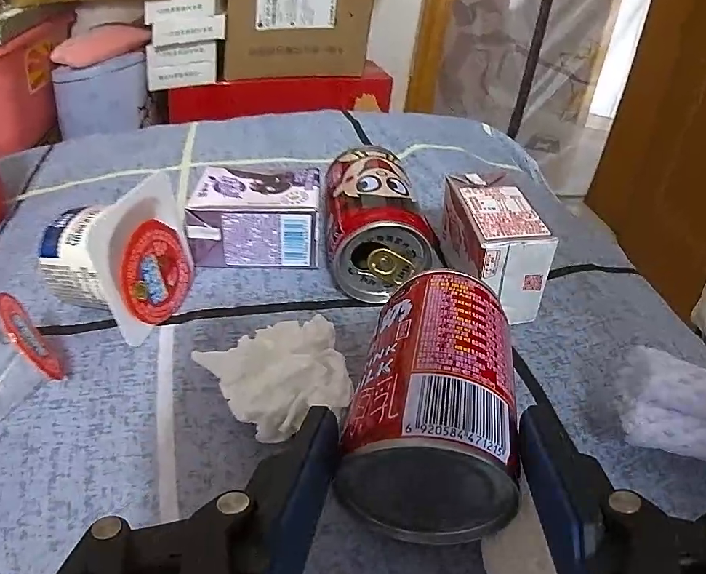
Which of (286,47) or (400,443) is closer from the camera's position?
(400,443)

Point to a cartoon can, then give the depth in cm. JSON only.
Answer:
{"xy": [378, 234], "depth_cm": 20.3}

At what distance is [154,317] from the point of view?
0.194 m

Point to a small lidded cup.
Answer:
[22, 358]

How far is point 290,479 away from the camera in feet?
0.291

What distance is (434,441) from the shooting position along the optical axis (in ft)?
0.322

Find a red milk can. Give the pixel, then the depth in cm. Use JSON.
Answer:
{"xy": [436, 394], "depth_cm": 10.9}

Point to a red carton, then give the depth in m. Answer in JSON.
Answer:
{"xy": [502, 241], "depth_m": 0.184}

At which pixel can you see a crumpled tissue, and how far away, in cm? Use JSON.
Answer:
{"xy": [283, 372], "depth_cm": 15.2}

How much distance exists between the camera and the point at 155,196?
19.2cm

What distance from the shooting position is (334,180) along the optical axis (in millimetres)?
241

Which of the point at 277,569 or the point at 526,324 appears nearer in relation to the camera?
the point at 277,569

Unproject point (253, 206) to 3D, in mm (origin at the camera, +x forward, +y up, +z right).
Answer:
(220, 40, -51)

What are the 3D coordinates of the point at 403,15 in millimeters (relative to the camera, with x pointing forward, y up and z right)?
(794, 556, 81)

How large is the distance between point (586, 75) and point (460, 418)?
1.485 m

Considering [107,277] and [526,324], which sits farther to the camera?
[526,324]

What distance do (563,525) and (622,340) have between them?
17.1 cm

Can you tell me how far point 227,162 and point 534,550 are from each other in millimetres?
324

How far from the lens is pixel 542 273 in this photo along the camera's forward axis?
7.65 inches

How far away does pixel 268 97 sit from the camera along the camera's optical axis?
692 millimetres

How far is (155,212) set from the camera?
0.193 metres

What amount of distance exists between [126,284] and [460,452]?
151 mm

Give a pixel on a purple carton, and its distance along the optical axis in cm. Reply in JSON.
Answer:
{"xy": [254, 227], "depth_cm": 22.3}
